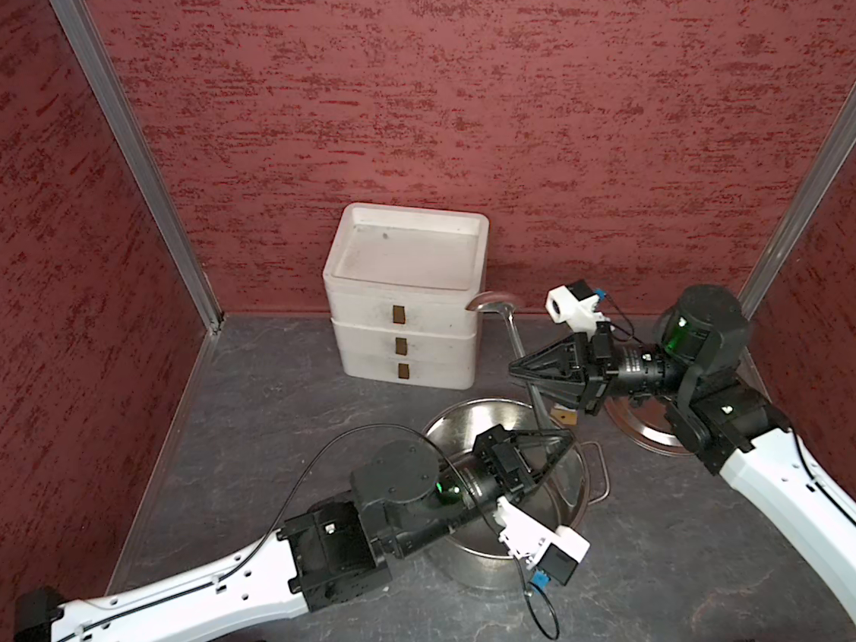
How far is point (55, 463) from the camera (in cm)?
77.8
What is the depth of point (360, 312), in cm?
98.5
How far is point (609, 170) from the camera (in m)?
0.990
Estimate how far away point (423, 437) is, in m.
0.503
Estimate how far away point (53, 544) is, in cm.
78.3
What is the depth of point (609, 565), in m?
0.886
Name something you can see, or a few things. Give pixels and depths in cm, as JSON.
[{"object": "white three-drawer organizer", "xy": [402, 284], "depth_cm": 93.6}]
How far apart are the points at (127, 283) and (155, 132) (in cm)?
26.3
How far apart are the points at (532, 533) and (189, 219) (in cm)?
93.1
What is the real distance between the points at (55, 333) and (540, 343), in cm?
86.1
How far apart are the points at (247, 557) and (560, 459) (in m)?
0.295
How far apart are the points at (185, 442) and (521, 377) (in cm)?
74.2
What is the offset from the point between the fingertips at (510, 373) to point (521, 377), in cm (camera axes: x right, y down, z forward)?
1.0, 0.4, -1.3
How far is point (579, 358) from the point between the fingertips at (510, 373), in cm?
7.3
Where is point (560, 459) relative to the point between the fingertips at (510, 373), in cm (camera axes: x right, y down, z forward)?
4.3, 8.3, -5.2
